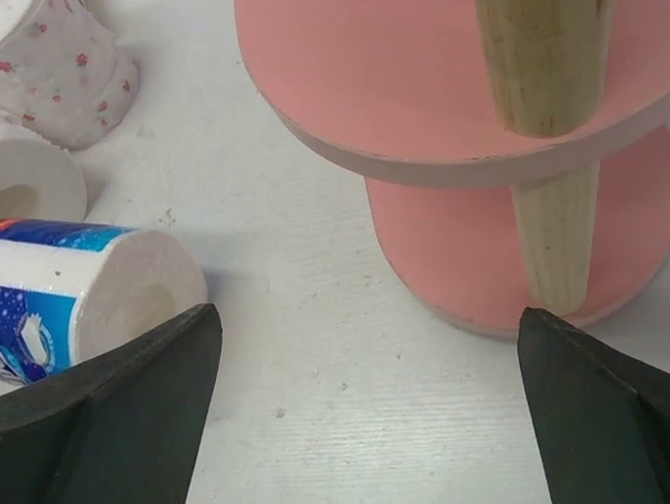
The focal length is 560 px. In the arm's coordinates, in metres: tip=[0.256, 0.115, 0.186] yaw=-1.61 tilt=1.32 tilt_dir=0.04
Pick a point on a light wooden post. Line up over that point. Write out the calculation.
Light wooden post: pixel (543, 30)
Going straight down, the gripper lands at: (469, 418)
Gap right in the image ≈ 0.052 m
Gap up in the image ≈ 0.048 m
Image right, in the arm's axes = (cos(yaw), sin(yaw)) = (cos(-1.61), sin(-1.61)) = (-0.039, -0.999)
Image up, in the arm's axes = (-sin(yaw), cos(yaw)) = (0.999, -0.039)
Move = gap right · image right + gap up · image up = 0.052 · (-0.039, -0.999) + 0.048 · (0.999, -0.039) = (0.046, -0.054) m
New position = tip + move = (0.256, 0.115) + (0.046, -0.054) = (0.302, 0.061) m
Distance to move = √(0.046² + (-0.054)²) = 0.071 m
Lined up before the move (within 0.02 m)? 0.071 ≥ 0.02, so no
